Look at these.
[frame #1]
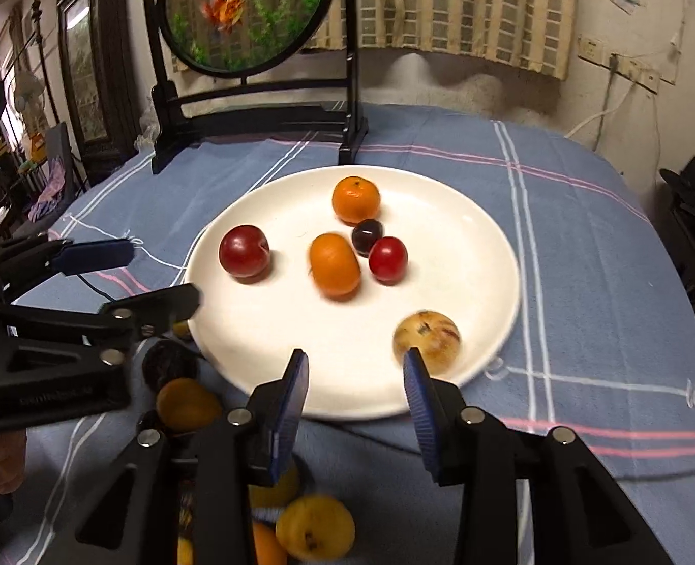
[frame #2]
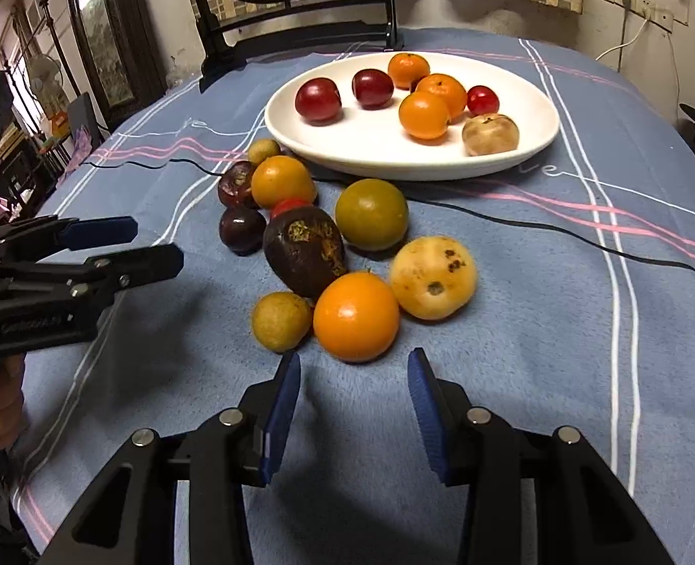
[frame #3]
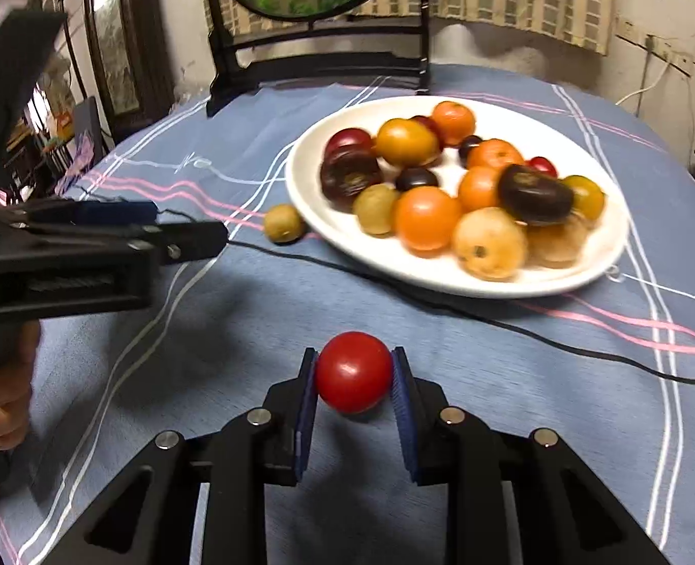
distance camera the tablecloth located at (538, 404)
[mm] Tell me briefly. 115 mm, roughly.
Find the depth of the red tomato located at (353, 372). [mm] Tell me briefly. Roughly 103 mm.
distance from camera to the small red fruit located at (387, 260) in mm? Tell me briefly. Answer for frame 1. About 221 mm.
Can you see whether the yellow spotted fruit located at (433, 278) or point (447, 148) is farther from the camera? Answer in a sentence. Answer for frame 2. Point (447, 148) is more distant.
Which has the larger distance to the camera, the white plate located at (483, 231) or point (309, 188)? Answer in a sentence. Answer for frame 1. Point (309, 188) is the farther one.
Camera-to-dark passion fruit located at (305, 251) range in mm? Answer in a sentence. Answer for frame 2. It's roughly 133 mm from the lens.
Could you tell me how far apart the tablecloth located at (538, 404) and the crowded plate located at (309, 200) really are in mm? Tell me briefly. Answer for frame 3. Looks like 168 mm.
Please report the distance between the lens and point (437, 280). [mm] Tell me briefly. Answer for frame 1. 235 mm.
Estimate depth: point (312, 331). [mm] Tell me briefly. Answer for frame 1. Estimated at 215 mm.
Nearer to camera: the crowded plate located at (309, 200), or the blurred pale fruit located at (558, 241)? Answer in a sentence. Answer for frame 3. I'd say the blurred pale fruit.
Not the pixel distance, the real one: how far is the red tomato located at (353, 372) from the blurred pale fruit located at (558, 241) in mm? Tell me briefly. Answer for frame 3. Looks like 128 mm.
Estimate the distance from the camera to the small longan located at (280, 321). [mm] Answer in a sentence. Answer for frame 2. It's 133 mm away.
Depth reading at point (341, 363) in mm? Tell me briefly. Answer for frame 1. 197 mm or so.
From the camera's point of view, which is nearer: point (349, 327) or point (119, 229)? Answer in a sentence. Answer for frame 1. I'd say point (349, 327).
